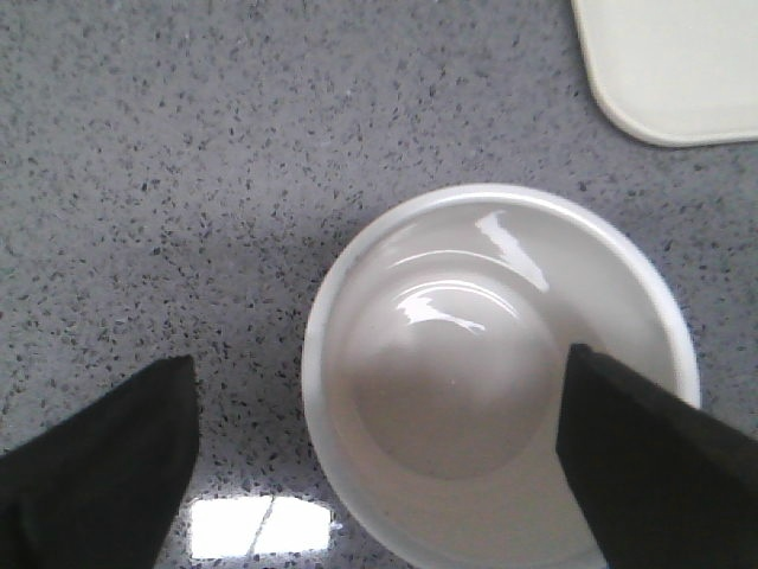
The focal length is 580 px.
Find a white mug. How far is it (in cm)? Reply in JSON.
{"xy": [499, 381], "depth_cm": 22.1}
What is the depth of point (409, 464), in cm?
21.4
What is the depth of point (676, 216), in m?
0.239
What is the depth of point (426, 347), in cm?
22.3
